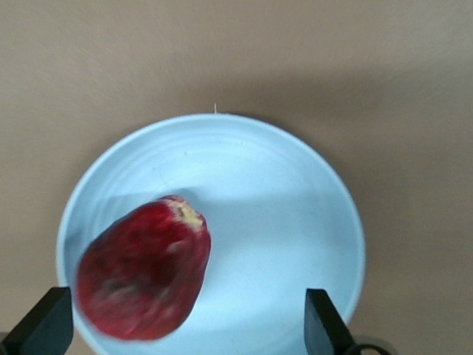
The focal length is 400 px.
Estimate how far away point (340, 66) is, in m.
0.260
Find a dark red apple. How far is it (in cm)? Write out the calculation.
Location: (144, 269)
Endpoints: (93, 327), (203, 216)
Size in the image = √((203 − 93)² + (327 − 216)²) = 156 px
True size ≈ 8.3 cm
Depth = focal length × true size / size in the image = 400 × 8.3 / 156 = 21.3 cm
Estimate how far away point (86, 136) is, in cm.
26.7
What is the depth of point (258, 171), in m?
0.262
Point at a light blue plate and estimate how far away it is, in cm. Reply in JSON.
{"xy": [293, 219], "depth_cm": 26.8}
